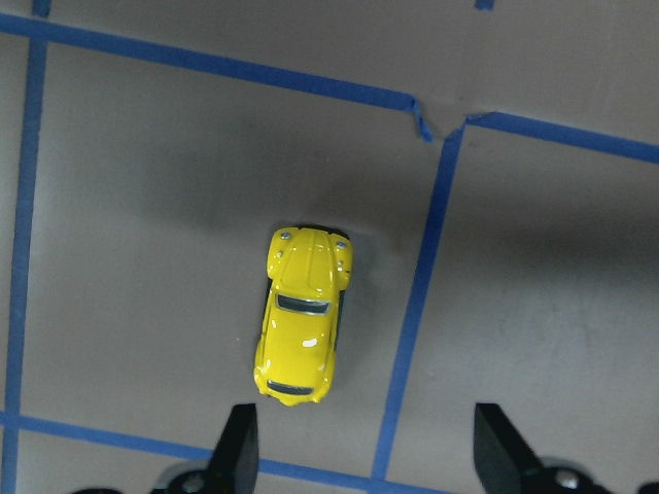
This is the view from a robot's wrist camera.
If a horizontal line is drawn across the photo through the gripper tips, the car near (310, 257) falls above it.
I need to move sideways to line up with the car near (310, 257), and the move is 1.0 inches left.
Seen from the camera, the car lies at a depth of 10.3 inches.
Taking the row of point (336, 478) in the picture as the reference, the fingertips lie above it.
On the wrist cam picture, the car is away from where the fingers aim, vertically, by 1.6 inches up.
